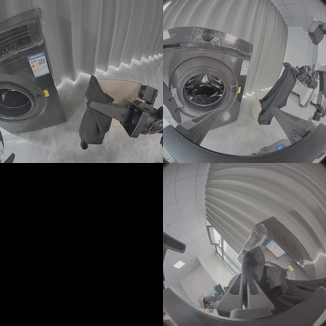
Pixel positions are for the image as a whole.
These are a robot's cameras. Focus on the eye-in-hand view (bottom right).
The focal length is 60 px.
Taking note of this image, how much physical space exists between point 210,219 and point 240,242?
1372 mm

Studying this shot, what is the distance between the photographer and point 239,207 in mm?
773

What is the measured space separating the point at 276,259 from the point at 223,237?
1.499 metres

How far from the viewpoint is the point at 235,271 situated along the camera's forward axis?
3490mm

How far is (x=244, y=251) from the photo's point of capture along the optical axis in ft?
1.661

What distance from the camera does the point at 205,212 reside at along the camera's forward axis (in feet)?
5.286

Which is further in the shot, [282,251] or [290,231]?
[290,231]

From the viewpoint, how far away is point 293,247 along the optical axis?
0.312 metres

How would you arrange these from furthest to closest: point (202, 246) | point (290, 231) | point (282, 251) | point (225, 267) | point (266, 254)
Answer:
point (225, 267)
point (202, 246)
point (290, 231)
point (266, 254)
point (282, 251)

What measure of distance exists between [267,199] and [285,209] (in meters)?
0.236

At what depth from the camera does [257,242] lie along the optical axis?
0.354 meters

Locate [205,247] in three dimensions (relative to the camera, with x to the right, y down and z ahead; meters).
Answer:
(-2.224, 0.168, 2.772)

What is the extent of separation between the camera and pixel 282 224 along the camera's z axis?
50.9cm

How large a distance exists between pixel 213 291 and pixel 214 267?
1596 millimetres

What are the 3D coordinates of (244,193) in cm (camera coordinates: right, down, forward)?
(-0.1, -71.1, 59.6)

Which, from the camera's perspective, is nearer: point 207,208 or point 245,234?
point 245,234

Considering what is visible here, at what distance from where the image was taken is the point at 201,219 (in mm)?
1649
